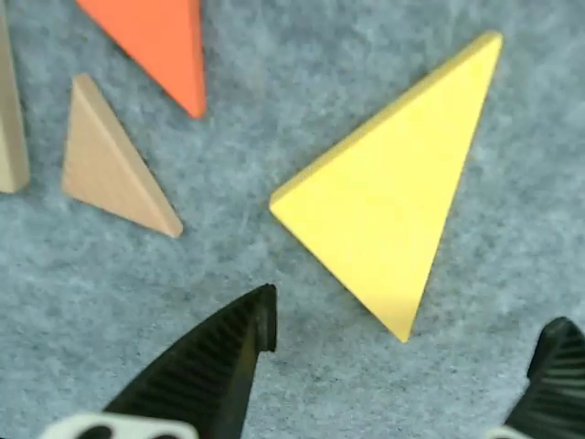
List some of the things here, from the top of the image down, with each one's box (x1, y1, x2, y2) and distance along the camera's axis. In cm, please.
orange triangle block: [77, 0, 206, 117]; 9.1 cm
beige wooden block: [0, 0, 29, 193]; 11.4 cm
yellow triangle block: [271, 31, 503, 342]; 11.0 cm
orange triangle block: [62, 74, 183, 237]; 11.2 cm

